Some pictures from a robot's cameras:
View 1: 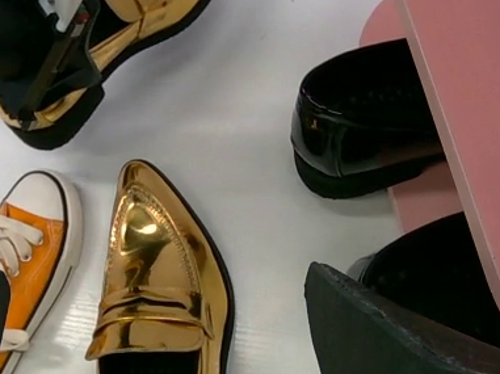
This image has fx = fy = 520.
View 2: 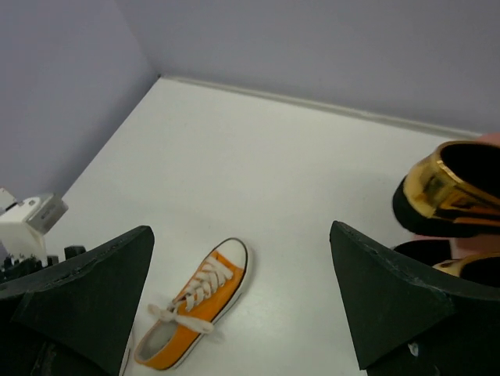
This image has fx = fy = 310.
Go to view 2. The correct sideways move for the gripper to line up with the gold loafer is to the right.
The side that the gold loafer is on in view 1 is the left.
